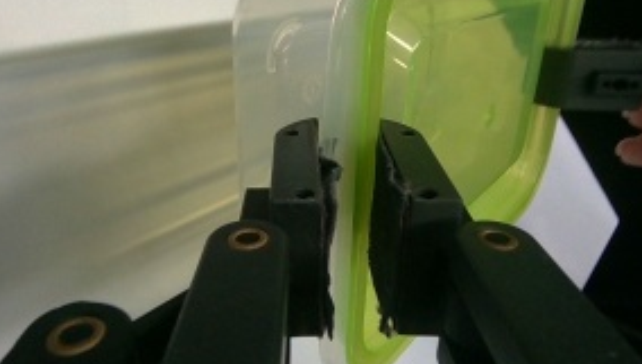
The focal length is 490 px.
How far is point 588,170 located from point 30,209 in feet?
1.576

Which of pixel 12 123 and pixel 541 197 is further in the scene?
pixel 541 197

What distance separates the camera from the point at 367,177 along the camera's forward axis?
0.333 feet

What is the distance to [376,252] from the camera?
9.5 centimetres

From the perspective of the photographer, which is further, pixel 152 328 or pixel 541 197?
pixel 541 197

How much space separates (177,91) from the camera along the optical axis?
0.217m

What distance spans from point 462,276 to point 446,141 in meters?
0.138

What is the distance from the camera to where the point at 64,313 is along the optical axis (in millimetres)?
60

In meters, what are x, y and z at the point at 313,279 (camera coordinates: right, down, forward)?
(-0.001, 0.016, 0.082)

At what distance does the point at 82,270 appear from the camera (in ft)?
0.554

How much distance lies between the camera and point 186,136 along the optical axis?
0.213m

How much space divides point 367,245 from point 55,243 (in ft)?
0.383

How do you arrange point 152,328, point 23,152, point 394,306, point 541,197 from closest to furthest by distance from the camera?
point 152,328
point 394,306
point 23,152
point 541,197

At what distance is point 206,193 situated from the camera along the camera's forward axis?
21.0cm

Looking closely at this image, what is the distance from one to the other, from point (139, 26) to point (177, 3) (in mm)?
26

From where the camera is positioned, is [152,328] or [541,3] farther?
[541,3]

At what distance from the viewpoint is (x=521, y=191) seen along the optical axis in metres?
0.241

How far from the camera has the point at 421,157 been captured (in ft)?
0.303

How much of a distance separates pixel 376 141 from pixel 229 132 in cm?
14.0

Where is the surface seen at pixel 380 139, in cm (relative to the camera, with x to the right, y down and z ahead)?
(1.2, -0.9, 10.0)

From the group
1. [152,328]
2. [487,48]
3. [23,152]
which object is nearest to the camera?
[152,328]

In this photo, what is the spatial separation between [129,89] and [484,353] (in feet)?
0.586

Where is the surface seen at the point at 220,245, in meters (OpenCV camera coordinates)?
(-0.014, 0.009, 0.071)
